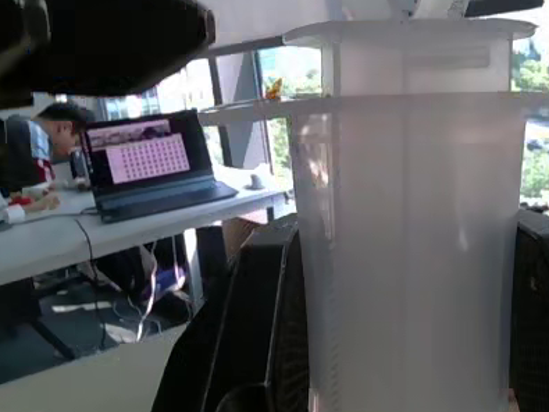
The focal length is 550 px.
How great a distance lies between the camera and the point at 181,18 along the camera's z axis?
0.12 metres

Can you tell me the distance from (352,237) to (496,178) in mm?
22

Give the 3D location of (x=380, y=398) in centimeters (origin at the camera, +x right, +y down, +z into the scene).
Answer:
(1.7, 3.1, 8.5)

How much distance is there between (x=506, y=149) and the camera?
0.07 meters

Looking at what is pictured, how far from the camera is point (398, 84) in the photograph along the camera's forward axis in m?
0.07

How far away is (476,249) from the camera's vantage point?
0.250 ft

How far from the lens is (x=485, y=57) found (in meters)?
0.07

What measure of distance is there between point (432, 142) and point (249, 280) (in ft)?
0.10

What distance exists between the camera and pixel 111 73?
0.430 ft

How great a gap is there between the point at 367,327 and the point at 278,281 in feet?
0.06

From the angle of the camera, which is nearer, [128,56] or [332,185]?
[332,185]

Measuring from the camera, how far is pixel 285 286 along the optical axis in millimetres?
76

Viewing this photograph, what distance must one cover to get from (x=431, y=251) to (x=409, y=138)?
17 millimetres

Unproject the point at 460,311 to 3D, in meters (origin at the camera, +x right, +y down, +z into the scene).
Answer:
(0.028, 0.016, 0.079)

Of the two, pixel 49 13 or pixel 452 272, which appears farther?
pixel 49 13

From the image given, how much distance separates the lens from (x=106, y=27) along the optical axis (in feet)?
0.42

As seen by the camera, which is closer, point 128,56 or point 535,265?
point 535,265

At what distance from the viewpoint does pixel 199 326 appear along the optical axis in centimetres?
7.1

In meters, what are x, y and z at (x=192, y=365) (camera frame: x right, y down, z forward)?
(-0.009, 0.018, 0.065)
